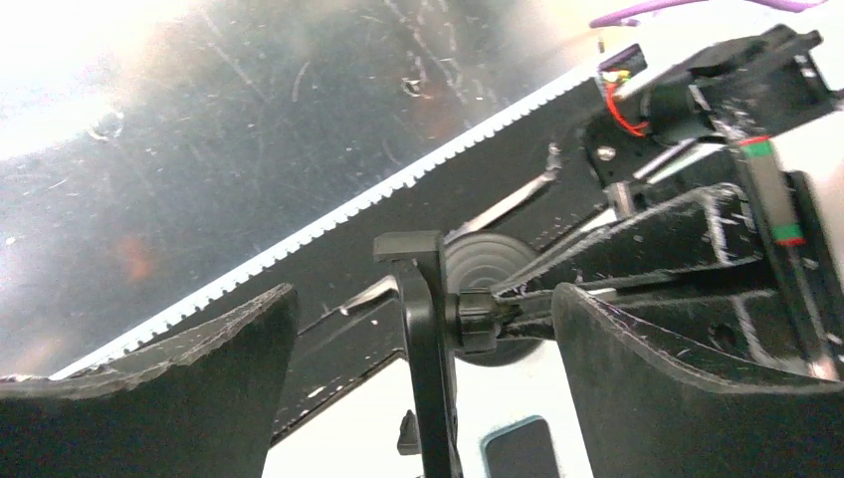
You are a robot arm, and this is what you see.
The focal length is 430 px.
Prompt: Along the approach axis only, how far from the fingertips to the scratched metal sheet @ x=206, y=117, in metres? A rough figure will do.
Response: 0.19 metres

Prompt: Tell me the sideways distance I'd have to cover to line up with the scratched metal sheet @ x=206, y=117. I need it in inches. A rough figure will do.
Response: left 6 inches

